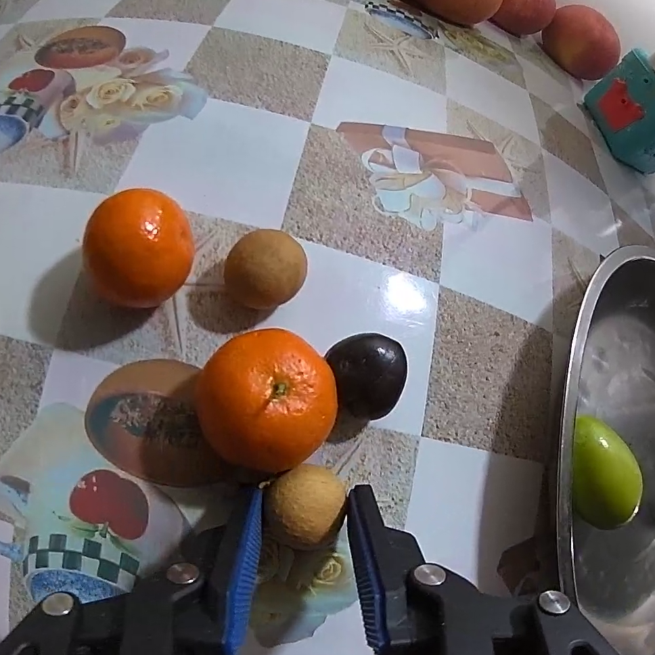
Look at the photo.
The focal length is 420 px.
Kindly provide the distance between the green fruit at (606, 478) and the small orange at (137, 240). 186 mm.
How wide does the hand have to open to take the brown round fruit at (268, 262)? 26 mm.
